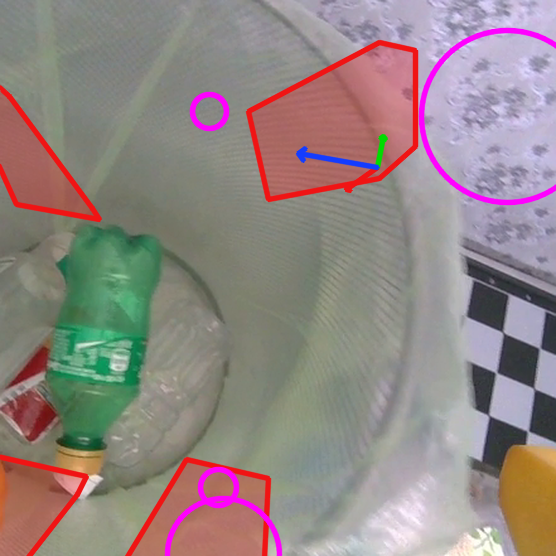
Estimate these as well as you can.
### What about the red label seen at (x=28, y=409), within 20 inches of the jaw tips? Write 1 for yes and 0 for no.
1

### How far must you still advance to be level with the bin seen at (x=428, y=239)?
approx. 3.5 inches

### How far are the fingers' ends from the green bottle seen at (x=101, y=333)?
approx. 8.1 inches

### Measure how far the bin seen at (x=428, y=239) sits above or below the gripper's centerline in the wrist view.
0.6 inches up

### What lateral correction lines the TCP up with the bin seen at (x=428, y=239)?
2.3 inches to the right

